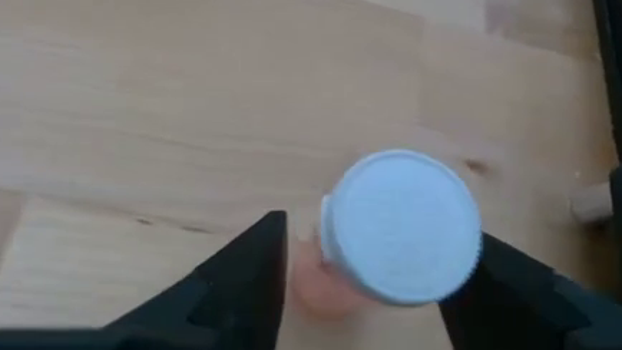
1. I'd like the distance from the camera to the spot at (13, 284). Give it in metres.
0.119
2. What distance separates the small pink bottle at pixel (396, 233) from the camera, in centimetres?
7.3
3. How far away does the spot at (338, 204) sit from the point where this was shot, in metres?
0.073
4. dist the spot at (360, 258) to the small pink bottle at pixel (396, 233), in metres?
0.007
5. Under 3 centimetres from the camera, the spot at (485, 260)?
nope
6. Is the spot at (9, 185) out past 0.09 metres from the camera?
yep
